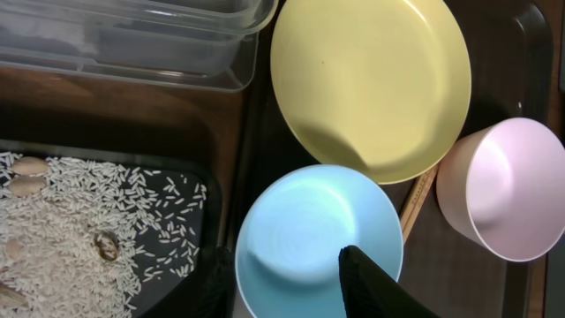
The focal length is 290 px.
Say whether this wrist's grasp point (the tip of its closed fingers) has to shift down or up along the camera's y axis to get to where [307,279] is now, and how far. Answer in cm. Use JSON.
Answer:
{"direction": "down", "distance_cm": 6.5}

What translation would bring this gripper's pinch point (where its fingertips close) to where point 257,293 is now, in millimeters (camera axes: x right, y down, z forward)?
(-18, 59, 103)

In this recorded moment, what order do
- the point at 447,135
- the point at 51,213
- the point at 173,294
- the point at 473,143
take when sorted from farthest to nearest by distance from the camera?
the point at 447,135 → the point at 473,143 → the point at 51,213 → the point at 173,294

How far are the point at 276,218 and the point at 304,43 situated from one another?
0.144 m

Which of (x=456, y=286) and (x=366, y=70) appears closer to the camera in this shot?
(x=366, y=70)

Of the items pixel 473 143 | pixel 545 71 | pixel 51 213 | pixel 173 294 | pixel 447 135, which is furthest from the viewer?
pixel 545 71

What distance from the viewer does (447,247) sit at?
0.274 m

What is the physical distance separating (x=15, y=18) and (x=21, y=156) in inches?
3.48

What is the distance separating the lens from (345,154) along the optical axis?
0.245 metres

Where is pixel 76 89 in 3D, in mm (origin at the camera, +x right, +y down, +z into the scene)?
(-145, -49, 198)

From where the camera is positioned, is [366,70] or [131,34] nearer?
[131,34]

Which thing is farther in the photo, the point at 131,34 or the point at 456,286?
the point at 456,286

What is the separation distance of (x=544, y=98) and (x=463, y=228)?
7.52 inches

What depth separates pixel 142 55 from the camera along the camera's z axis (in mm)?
203

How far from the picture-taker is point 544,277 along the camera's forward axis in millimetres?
308

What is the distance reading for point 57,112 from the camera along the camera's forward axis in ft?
0.638

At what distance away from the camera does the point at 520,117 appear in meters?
0.300

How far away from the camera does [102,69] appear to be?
0.197 meters

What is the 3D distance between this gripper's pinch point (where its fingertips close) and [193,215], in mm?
136

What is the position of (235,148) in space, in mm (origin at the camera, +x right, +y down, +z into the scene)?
(-39, -9, 224)

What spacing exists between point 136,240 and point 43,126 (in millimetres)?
99

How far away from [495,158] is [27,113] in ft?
1.290

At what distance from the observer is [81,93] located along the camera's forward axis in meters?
0.198

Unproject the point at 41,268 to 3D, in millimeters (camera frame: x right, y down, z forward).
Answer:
(-158, 70, 184)

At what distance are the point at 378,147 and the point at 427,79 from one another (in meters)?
0.082

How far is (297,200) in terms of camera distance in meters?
0.232

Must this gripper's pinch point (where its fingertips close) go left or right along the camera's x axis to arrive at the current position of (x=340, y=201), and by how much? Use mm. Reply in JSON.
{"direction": "right", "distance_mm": 48}
